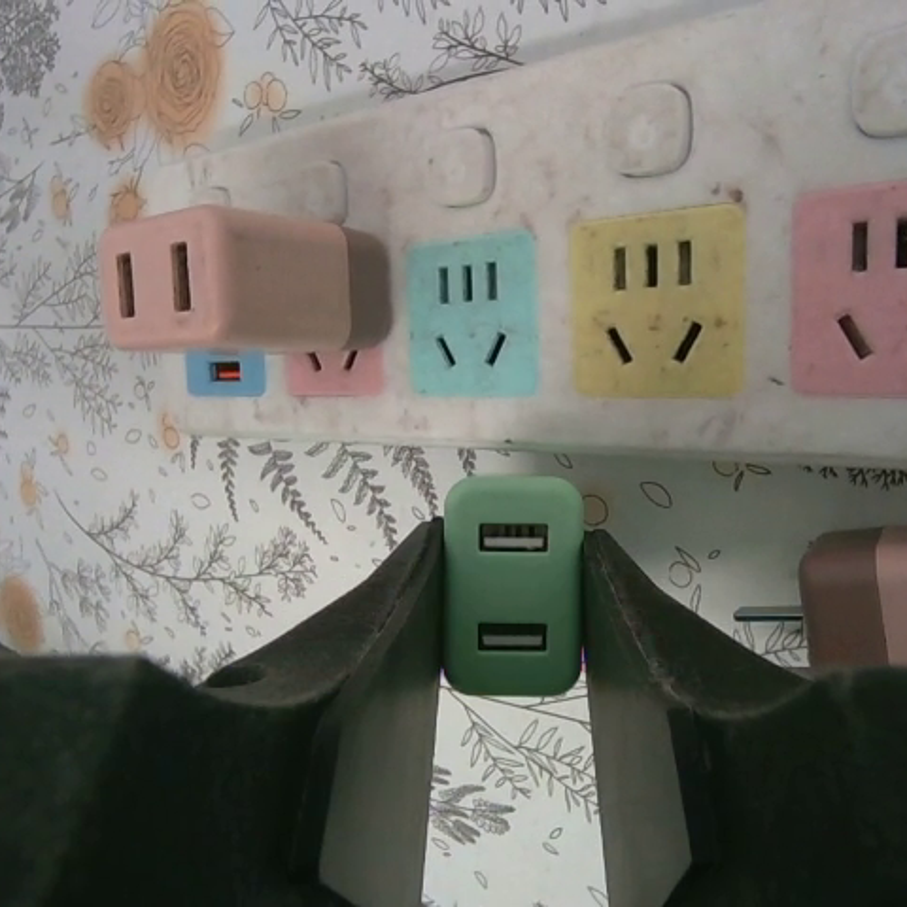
Input: If motion from the strip's position to the green plug's position continued one more equal step, would it end up to the right or left of the green plug?
Output: left
Input: Does moving the green plug leftward, as the camera sees it, eat into the gap between it and the strip?
Output: no
Input: Suppose a haze effect is added that grows stronger toward the bottom of the picture; which of the strip or the green plug looks hazier?
Output: the green plug
Input: When a scanner sweeps this picture from top to bottom, does it reach the green plug later than the strip?
Output: yes
